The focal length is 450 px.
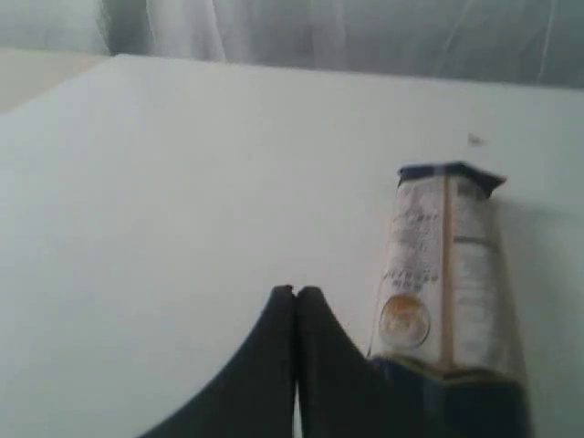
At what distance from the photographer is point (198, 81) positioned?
2.438 ft

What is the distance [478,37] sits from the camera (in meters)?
0.73

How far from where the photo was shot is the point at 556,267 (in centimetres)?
35.7

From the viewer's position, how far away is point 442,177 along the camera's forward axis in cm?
40.3

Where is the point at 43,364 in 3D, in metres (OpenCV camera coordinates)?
(-0.166, 0.111, 0.304)

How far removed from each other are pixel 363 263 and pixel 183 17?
27.70 inches

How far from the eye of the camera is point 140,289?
35.8 cm

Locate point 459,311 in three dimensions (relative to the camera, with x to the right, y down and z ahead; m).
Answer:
(0.106, 0.071, 0.284)

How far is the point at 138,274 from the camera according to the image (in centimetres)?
37.2

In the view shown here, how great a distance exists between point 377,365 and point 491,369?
6.2 centimetres

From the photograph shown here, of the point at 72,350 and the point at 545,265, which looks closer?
the point at 72,350

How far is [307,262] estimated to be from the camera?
0.37m

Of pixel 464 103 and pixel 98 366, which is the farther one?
pixel 464 103

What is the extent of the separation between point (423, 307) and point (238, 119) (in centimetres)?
40.0

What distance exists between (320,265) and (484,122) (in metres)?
0.33

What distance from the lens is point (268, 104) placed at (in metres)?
0.65

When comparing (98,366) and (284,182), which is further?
(284,182)
